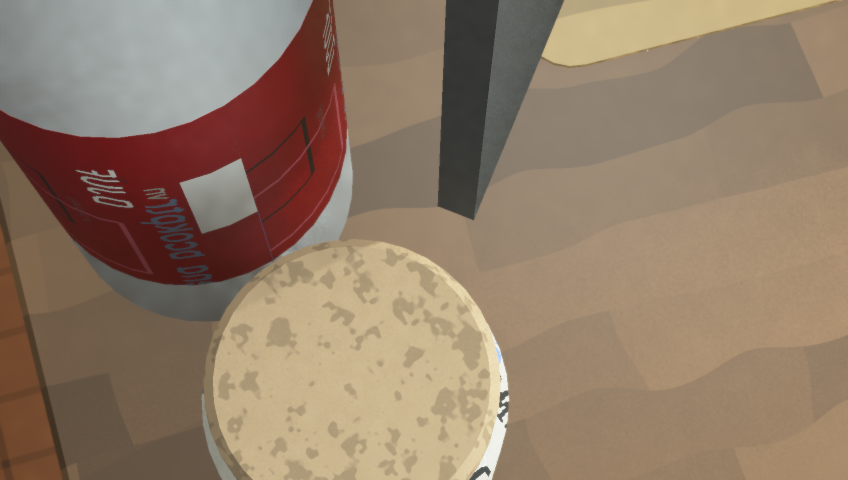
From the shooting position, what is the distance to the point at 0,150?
47.0cm

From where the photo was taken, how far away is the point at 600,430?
0.45 m

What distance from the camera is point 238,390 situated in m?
0.33

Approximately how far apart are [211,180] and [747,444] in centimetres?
17.3

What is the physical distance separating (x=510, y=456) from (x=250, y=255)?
0.09 meters

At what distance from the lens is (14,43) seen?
0.904ft

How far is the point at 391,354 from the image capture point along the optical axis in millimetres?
333

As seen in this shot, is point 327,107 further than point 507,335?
No

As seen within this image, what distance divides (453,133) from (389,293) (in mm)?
38

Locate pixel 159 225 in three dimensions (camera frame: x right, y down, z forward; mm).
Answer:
(-55, -3, 368)

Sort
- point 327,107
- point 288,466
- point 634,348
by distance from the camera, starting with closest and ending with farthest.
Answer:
point 288,466 < point 327,107 < point 634,348

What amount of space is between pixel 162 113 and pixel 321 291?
0.168 feet

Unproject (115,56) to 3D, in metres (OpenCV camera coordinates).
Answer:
(-0.048, -0.029, 0.278)

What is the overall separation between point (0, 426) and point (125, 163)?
889 millimetres

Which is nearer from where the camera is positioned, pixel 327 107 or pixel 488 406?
pixel 488 406

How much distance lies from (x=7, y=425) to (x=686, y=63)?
2.623 ft

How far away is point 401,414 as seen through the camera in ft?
1.08

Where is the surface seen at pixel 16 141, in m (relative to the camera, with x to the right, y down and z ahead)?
(-0.077, -0.019, 0.334)

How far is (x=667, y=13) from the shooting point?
47.9cm

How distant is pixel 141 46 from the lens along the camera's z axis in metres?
0.28

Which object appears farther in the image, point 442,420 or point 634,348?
point 634,348

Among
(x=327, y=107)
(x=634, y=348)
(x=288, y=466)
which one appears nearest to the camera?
(x=288, y=466)

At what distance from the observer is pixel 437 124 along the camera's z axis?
1.549 ft
